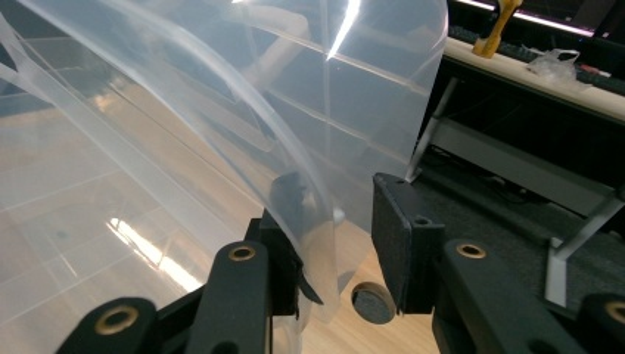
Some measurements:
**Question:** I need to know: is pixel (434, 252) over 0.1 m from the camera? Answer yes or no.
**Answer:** no

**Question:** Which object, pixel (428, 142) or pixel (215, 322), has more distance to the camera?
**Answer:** pixel (428, 142)

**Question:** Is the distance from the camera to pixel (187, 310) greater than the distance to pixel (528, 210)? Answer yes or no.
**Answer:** no

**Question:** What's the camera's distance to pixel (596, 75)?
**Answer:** 1.012 m

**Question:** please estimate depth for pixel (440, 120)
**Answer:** 1.480 m

